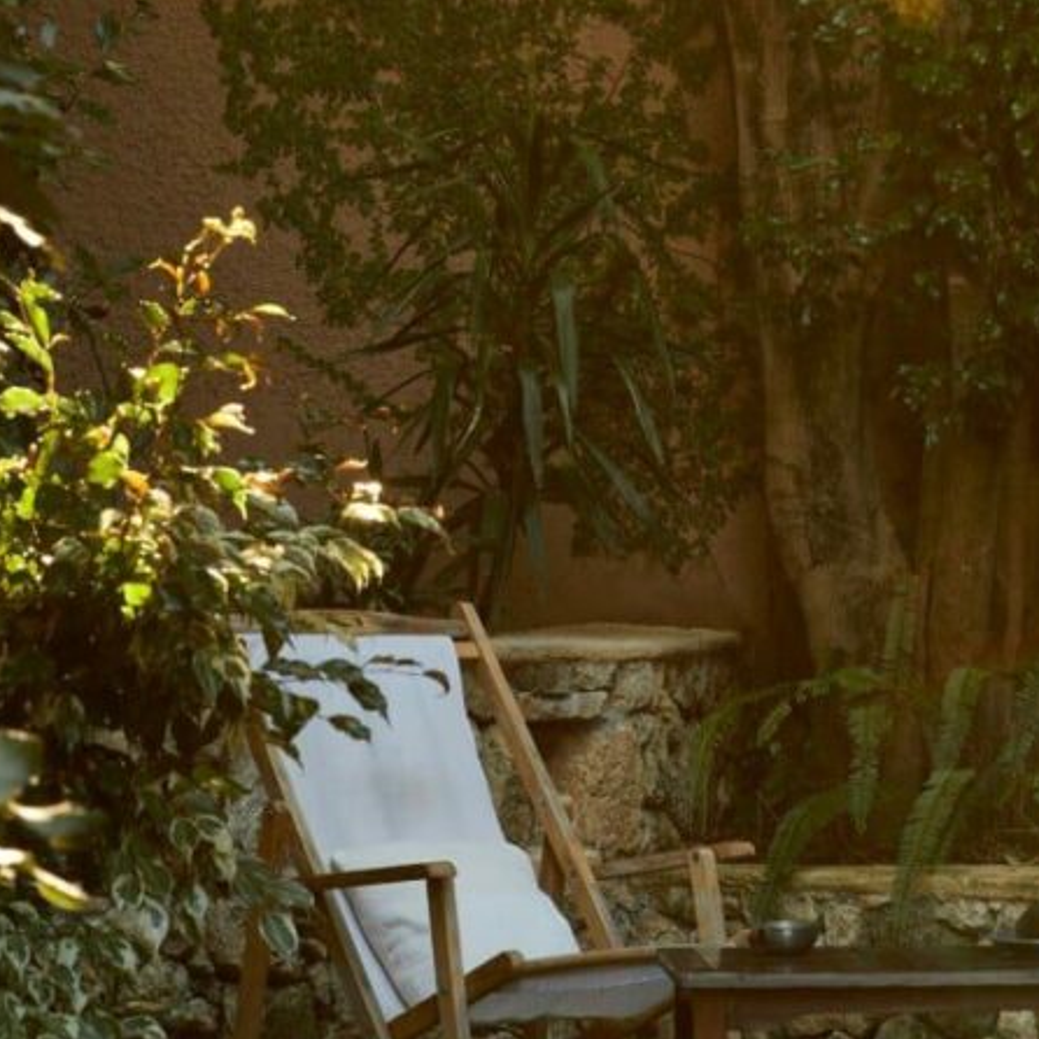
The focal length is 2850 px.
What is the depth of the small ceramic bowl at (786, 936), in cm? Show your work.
Edge pixels: (749, 935), (822, 935)
Actual size ≈ 10.9 cm
Apparent size = 822 − 749 = 73 px
Distance from the camera = focal length × actual size / apparent size = 2850 × 10.9 / 73 = 425.5 cm
